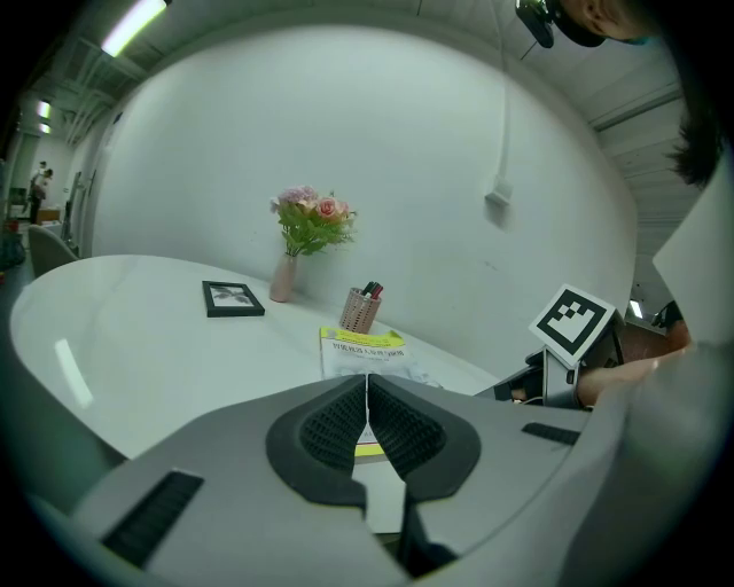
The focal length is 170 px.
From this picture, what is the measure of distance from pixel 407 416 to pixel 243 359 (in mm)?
237

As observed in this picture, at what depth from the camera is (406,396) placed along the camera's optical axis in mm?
78

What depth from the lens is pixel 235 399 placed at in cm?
14.5

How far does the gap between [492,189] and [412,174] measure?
0.292 m

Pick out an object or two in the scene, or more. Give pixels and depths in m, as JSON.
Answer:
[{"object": "book", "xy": [365, 349], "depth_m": 0.333}]

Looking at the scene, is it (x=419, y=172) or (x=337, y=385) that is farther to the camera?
(x=419, y=172)

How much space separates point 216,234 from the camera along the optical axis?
20.37 inches

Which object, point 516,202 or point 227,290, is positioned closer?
point 227,290

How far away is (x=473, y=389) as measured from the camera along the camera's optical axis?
0.332 meters

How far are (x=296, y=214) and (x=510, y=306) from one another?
81.3 centimetres

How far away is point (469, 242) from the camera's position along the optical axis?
540 millimetres

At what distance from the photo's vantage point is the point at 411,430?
0.066 meters

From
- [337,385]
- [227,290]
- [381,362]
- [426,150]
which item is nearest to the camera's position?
[337,385]

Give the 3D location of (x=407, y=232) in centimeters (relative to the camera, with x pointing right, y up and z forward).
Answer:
(13.4, 19.2, 53.3)

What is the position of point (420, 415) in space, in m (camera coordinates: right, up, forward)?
(0.023, -0.053, 0.063)

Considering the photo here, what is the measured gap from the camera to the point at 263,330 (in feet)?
0.948

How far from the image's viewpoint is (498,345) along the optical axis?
23.92 inches
